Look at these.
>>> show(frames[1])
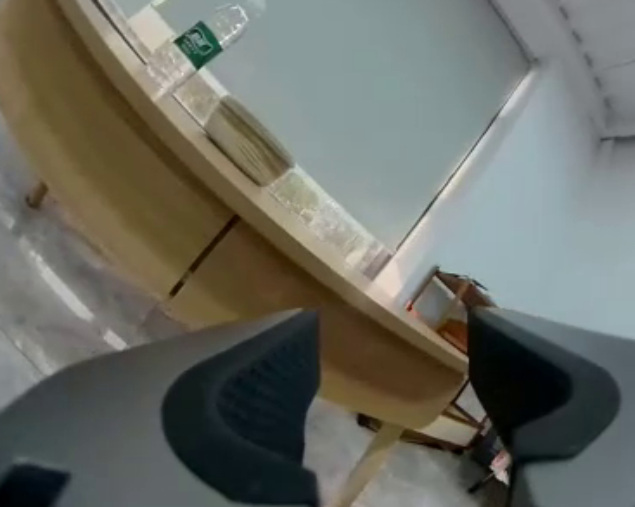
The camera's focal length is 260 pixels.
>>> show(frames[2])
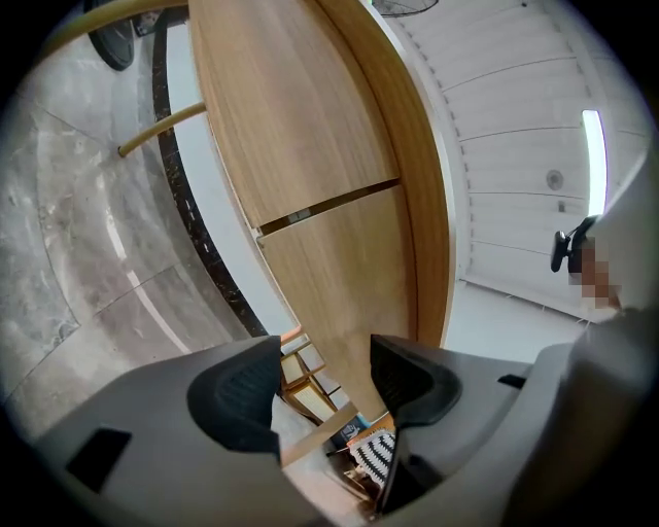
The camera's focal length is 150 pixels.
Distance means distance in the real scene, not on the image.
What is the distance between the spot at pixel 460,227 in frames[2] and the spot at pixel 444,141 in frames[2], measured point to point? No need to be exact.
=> 4 ft
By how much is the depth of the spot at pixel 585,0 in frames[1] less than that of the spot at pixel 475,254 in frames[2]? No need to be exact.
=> 4 ft
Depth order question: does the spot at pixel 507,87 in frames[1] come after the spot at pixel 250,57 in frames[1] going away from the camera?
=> yes
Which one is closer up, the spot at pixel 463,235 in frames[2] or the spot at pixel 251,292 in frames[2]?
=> the spot at pixel 251,292 in frames[2]
